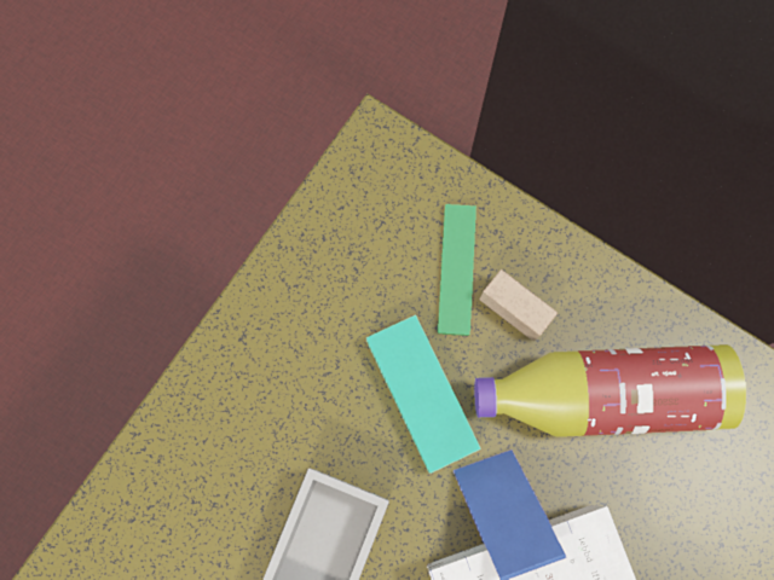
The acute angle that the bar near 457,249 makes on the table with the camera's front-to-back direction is 5 deg.
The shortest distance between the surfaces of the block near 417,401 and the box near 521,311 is 0.056 meters.
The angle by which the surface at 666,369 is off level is 22 deg.
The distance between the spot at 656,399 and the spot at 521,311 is 0.120 meters.
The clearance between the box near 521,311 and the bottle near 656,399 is 0.015 meters.
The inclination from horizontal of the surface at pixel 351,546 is 0 deg.
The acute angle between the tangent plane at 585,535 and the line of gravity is 90 deg.
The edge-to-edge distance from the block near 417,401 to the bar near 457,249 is 0.012 meters.
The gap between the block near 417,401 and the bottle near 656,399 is 0.009 meters.
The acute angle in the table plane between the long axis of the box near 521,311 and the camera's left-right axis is 39 deg.
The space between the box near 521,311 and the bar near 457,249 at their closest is 0.007 meters.
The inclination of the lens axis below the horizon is 78 deg.
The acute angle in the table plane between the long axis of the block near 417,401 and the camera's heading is 24 deg.
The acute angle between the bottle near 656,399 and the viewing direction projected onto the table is 89 deg.
